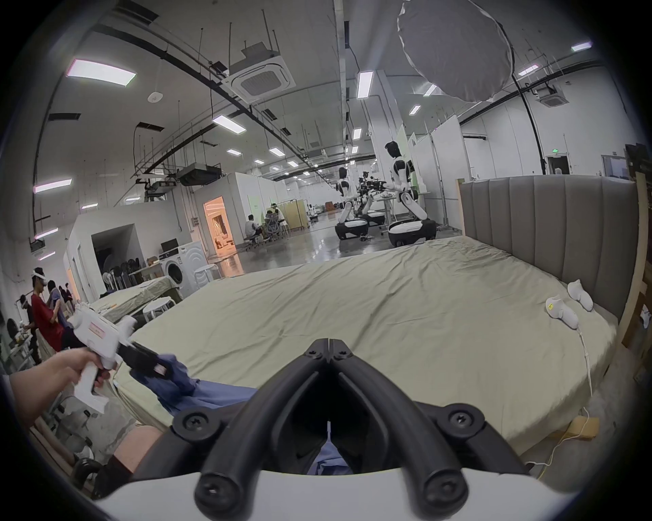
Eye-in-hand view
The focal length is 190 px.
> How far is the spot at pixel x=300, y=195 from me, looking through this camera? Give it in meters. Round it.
about 8.29 meters
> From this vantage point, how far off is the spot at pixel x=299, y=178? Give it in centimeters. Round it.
about 814 centimeters
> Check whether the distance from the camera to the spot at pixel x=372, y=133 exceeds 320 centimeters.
yep
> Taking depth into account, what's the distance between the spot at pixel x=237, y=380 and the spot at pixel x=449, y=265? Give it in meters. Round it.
about 0.88 meters
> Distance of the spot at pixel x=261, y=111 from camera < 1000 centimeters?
yep
